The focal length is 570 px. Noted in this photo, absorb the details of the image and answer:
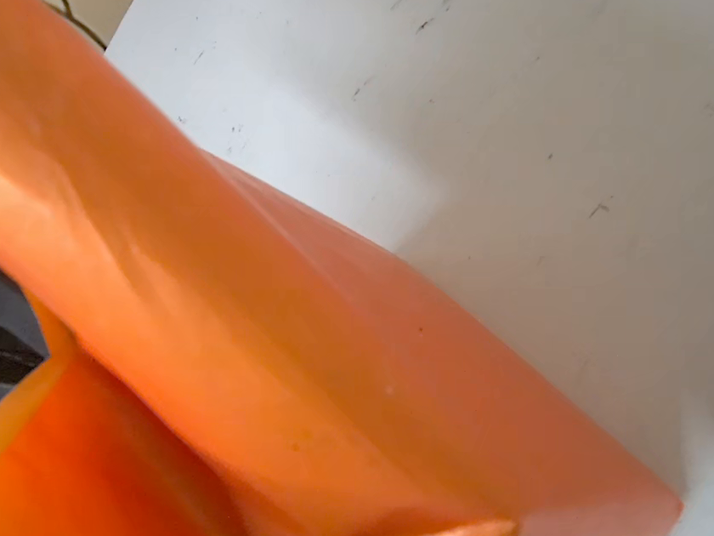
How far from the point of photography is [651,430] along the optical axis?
196 mm

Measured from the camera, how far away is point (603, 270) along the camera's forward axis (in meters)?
0.22

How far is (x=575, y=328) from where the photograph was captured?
0.22m

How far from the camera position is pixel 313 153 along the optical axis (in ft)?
1.02

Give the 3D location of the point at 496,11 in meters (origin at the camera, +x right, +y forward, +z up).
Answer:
(0.059, 0.276, 0.107)

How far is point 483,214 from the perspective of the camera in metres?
0.25

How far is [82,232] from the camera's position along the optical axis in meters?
0.06

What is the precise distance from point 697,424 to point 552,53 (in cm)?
14.4

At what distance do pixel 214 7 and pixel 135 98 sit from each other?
37.8 cm

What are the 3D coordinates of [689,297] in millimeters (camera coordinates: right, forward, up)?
(103, 202, -9)

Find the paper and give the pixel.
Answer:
(226, 327)

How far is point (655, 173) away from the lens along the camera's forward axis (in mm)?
220

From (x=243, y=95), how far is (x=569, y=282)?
22.9 cm

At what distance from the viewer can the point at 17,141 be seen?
0.197 feet

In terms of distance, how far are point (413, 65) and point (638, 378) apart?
168mm
